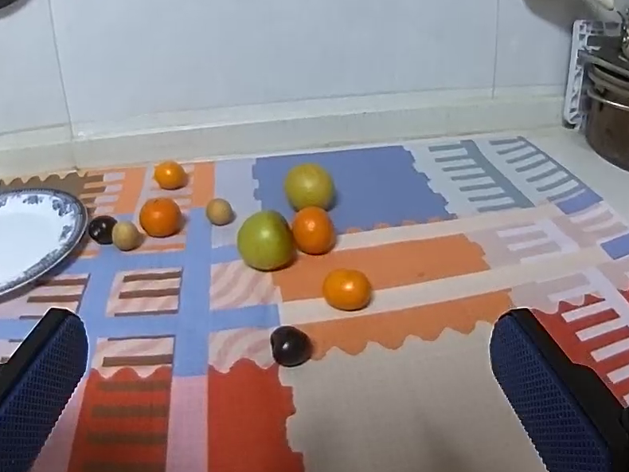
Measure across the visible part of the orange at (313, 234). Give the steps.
Physical size ~ 4.2 cm
Endpoints: (305, 207), (320, 254)
Size in the image = sqrt((320 - 305)**2 + (254 - 207)**2) = 49 px
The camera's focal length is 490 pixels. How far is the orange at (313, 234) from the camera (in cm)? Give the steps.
Distance = focal length * physical size / size in the image = 490 * 4.2 / 49 = 42.0 cm
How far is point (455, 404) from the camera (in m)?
0.266
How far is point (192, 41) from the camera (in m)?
0.579
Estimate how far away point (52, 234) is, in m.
0.459
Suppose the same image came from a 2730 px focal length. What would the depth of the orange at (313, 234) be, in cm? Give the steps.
Distance = focal length * physical size / size in the image = 2730 * 4.2 / 49 = 234.0 cm
